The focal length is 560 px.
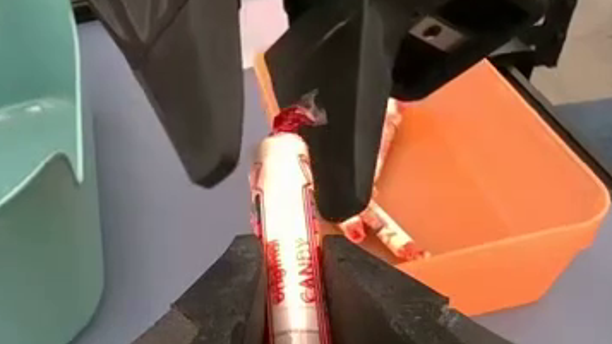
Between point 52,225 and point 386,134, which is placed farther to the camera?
point 386,134

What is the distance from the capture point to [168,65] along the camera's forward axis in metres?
0.115

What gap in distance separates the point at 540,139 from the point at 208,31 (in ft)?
0.717

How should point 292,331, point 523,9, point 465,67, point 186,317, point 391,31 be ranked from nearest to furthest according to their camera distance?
point 186,317
point 292,331
point 391,31
point 523,9
point 465,67

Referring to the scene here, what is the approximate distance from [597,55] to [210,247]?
180.2 centimetres

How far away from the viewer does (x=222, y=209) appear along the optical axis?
34.6cm

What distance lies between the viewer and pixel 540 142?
0.930ft

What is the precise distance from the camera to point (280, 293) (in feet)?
0.313

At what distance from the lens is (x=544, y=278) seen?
0.264 meters

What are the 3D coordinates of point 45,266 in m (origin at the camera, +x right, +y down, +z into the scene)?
(-0.112, 0.041, 0.227)

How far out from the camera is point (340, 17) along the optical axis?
0.494ft

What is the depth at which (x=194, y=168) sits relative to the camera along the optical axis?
108 millimetres

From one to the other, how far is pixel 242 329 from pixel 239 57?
6.0 cm

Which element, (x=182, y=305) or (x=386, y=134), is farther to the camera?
(x=386, y=134)

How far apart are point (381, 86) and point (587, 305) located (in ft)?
0.680

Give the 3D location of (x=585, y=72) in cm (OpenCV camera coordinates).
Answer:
(82.2, -29.5, 175.1)

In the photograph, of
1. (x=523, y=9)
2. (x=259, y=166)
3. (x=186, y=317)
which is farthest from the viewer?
(x=523, y=9)

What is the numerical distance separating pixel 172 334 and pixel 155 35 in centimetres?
7.8

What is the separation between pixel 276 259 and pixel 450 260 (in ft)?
0.482

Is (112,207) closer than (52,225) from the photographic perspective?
No

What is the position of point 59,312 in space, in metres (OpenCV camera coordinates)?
(-0.118, 0.067, 0.252)

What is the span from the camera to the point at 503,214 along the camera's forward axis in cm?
32.6

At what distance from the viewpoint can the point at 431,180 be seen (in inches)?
13.75
